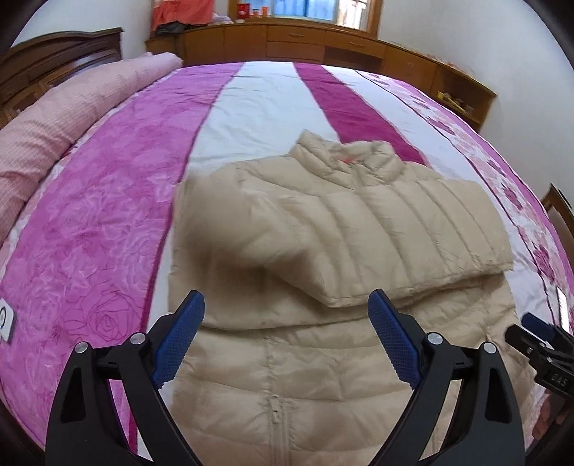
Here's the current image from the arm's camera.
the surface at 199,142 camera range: 37.2 cm
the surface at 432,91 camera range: 139.8 cm
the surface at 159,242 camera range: 23.9 cm
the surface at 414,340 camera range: 6.8 cm
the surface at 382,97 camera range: 66.8 cm
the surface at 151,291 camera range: 19.9 cm
